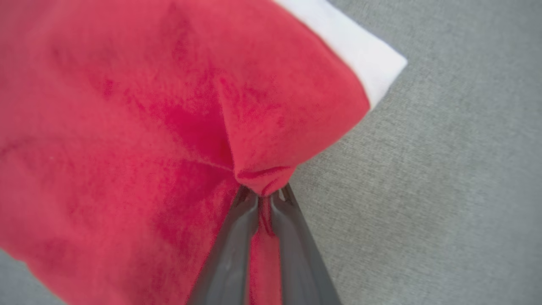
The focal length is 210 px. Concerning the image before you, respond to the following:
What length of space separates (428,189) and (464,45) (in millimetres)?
83

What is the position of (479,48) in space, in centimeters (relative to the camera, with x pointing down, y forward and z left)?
(-6.8, 11.0, -11.7)

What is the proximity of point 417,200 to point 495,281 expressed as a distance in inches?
2.95

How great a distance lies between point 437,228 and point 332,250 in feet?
0.198

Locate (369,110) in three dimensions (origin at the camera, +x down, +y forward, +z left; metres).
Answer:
(-0.030, 0.108, -0.052)

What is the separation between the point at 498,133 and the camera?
11.1cm

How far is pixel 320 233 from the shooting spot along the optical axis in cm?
11.1

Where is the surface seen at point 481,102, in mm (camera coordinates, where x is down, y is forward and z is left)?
(-37, 110, -117)

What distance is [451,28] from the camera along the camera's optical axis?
10.9 cm

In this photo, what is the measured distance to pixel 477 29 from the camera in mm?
110

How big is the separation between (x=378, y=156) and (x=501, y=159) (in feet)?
0.242

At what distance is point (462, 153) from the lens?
0.111 meters

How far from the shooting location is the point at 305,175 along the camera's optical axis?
0.109 m

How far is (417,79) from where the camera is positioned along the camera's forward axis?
10.9 centimetres

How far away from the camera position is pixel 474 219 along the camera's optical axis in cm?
11.3

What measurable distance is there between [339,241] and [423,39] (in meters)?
0.118

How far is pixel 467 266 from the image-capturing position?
0.115 meters
